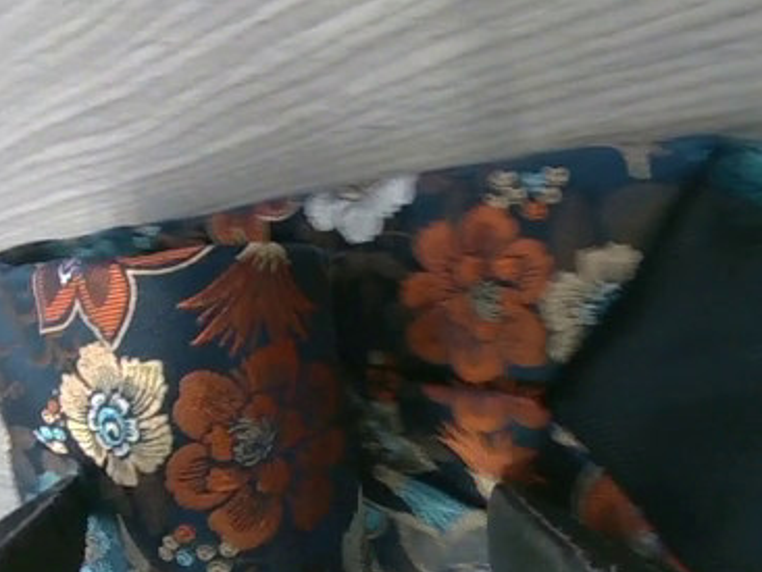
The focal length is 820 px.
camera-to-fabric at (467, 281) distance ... 13.5 cm
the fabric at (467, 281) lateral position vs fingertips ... right 2.9 cm
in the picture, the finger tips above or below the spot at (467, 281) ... below
